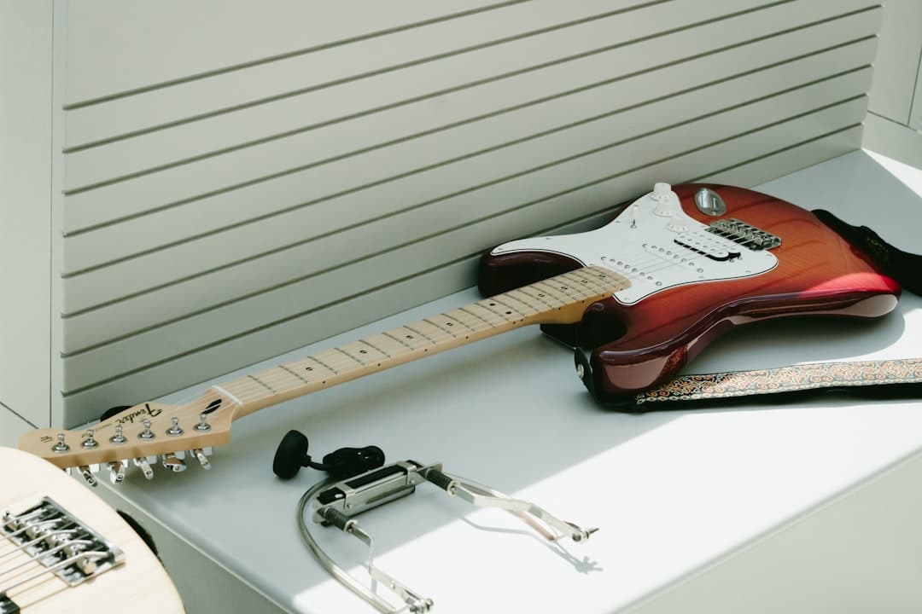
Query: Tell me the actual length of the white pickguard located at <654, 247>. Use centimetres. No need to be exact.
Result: 30 centimetres
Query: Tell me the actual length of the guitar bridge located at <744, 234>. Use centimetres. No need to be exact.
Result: 8 centimetres
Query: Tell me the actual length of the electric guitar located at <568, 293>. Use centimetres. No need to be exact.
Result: 87 centimetres
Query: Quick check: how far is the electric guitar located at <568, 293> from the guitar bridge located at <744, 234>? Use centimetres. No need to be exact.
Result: 25 centimetres
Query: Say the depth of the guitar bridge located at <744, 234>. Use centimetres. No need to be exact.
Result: 215 centimetres
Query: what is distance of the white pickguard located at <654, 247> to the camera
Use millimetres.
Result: 2120 millimetres
